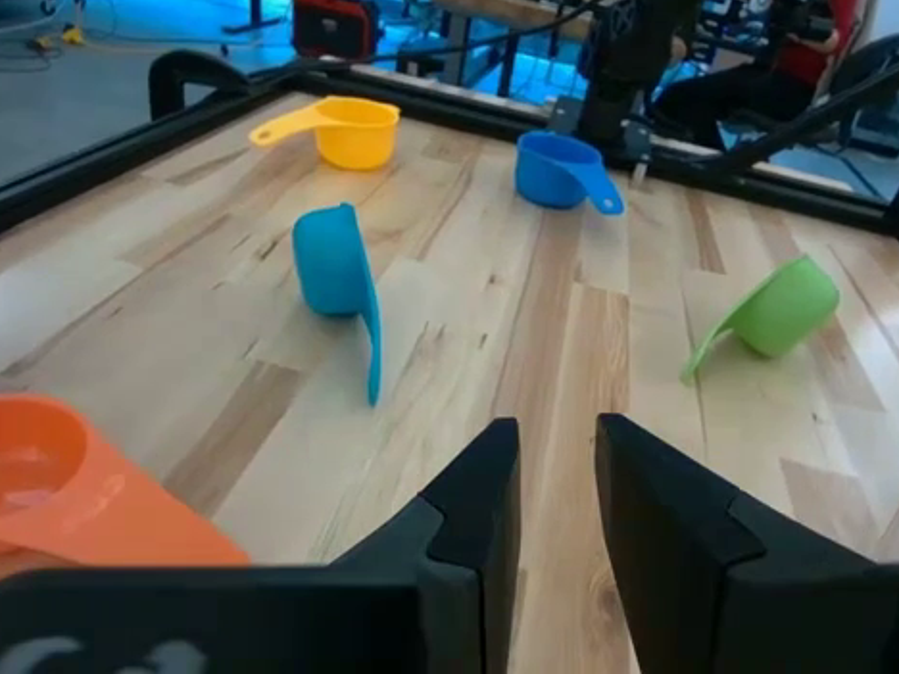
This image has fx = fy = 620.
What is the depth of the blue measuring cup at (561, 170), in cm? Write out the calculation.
Real size ≈ 8.7 cm
Edge pixels: (516, 165), (608, 176)
Apparent size = √((608 − 516)² + (176 − 165)²) = 93 px
Distance = focal length × real size ÷ apparent size = 620 × 8.7 ÷ 93 = 58.0 cm
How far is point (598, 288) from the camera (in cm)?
47.8
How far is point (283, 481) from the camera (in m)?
0.276
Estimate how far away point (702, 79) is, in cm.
227.2
